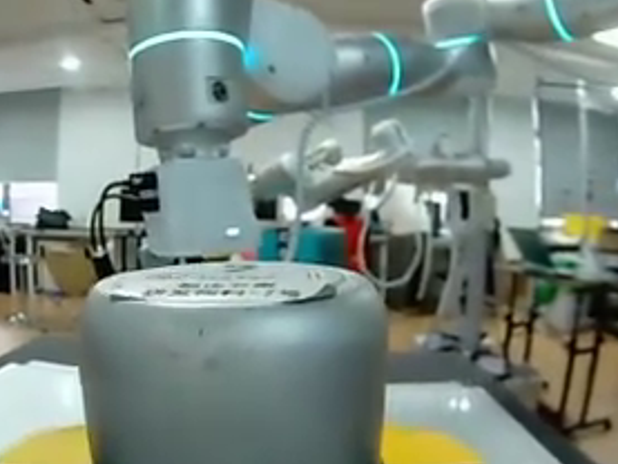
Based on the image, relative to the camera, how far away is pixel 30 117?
460.3 centimetres

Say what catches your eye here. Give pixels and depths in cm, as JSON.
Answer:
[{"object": "silver cylindrical probe", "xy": [233, 433], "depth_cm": 6.0}]

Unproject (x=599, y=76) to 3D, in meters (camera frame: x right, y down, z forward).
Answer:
(3.132, -1.595, 4.148)

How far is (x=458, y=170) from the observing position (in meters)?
1.919

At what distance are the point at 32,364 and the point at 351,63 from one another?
561 millimetres

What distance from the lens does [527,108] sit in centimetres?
463.7

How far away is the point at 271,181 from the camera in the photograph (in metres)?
1.622

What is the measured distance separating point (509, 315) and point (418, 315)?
1.918m

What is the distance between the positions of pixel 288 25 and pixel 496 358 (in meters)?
2.067

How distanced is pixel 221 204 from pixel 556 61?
4.698 metres

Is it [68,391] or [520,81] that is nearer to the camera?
[68,391]

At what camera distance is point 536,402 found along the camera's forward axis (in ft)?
5.982

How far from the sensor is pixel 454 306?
213.2cm

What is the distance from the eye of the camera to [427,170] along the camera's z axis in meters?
1.898

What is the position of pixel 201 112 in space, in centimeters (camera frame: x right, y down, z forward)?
(-8.0, -9.1, 34.6)

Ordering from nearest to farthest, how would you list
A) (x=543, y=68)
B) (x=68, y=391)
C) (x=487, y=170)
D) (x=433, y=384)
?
1. (x=68, y=391)
2. (x=433, y=384)
3. (x=487, y=170)
4. (x=543, y=68)

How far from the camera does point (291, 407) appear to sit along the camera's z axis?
63 mm

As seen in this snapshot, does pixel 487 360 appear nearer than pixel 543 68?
Yes
